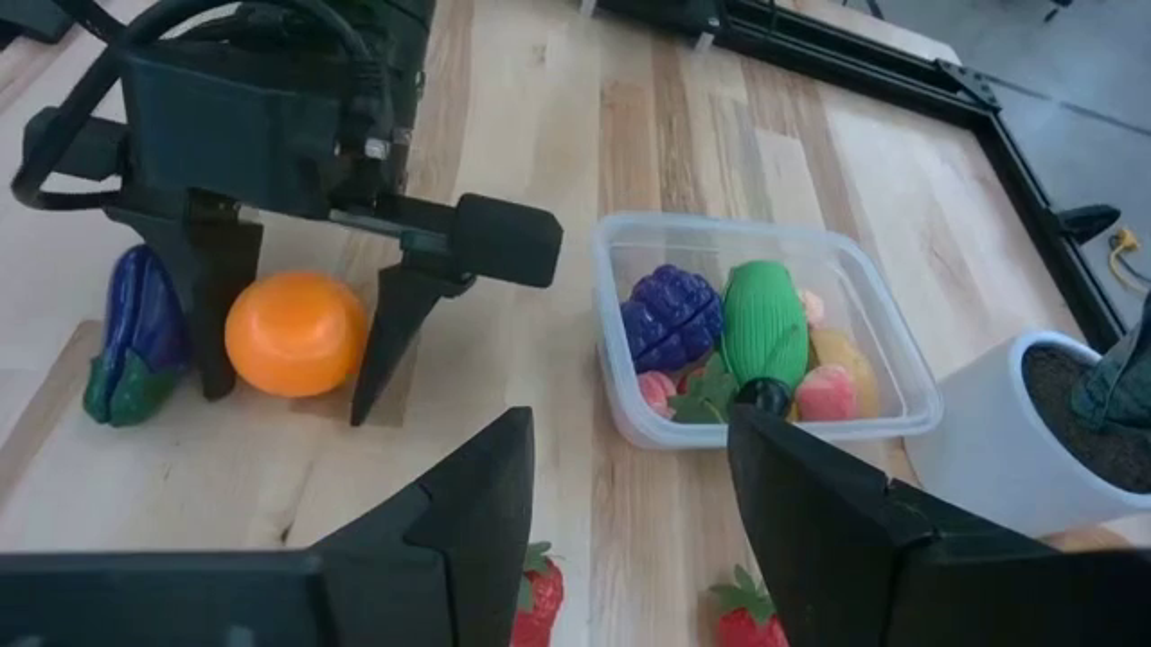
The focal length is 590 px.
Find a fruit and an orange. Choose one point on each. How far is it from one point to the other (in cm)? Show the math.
Fruit: pixel (673, 308), depth ≈ 27.9 cm
Orange: pixel (297, 320), depth ≈ 21.8 cm
Difference in the image plane ≈ 15.1 cm
Depth difference = 27.9 − 21.8 = 6.1 cm
Distance = √(difference in the image plane² + depth difference²) = √(15.1² + 6.1²) = 16.3 cm
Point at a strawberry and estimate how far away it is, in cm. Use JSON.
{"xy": [542, 584], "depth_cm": 20.8}
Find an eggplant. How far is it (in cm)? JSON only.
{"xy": [141, 362], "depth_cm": 21.0}
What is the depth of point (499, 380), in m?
0.281
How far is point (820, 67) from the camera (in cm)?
54.5
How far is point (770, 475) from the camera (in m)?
0.087
